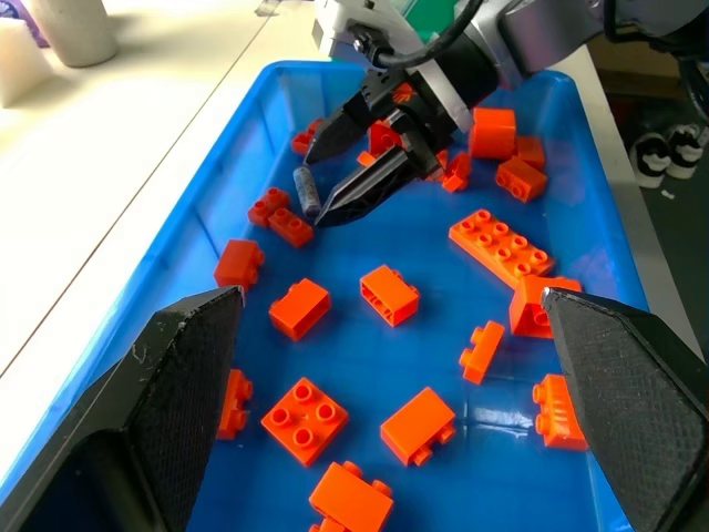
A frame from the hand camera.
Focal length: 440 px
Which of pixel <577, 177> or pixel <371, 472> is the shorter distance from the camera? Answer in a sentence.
Between pixel <577, 177> and pixel <371, 472>, the lens is nearest to pixel <371, 472>.
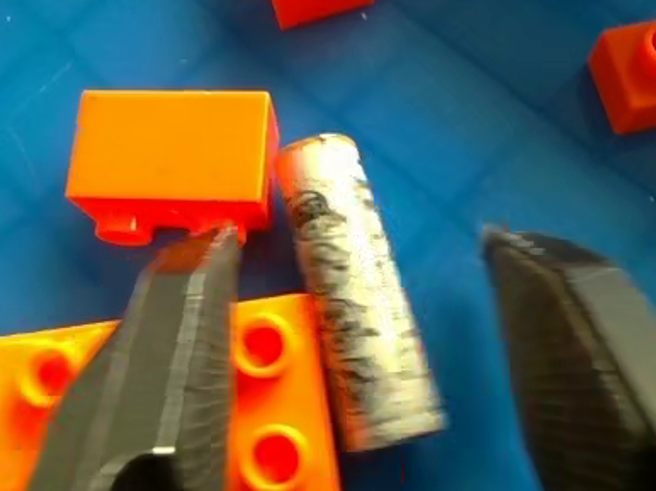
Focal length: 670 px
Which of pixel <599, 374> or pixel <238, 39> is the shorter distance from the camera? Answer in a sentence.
Between pixel <599, 374> and pixel <238, 39>, the lens is nearest to pixel <599, 374>.
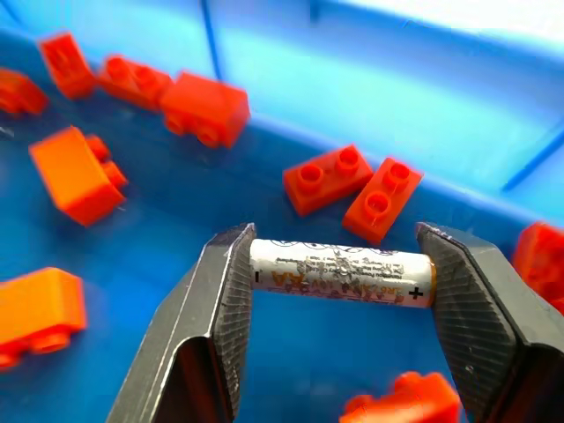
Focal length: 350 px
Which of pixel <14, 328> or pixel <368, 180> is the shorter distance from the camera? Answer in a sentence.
Between pixel <14, 328> and pixel <368, 180>, the lens is nearest to pixel <14, 328>.
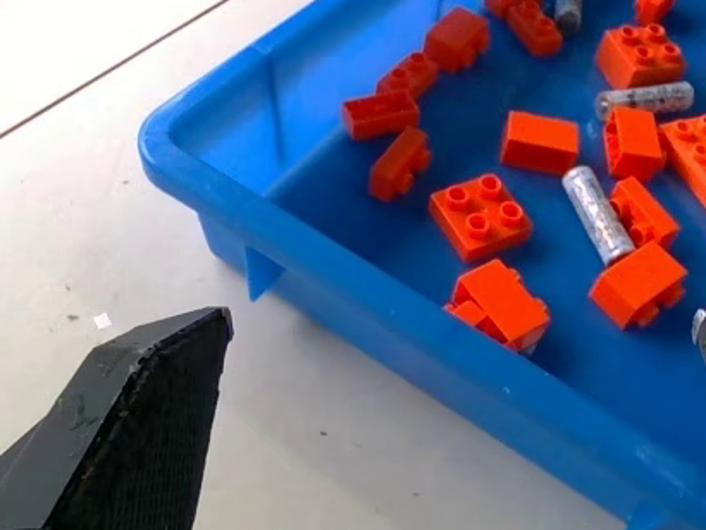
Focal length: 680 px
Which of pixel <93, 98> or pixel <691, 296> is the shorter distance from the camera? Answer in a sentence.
Between pixel <93, 98> and pixel <691, 296>, the lens is nearest to pixel <691, 296>.
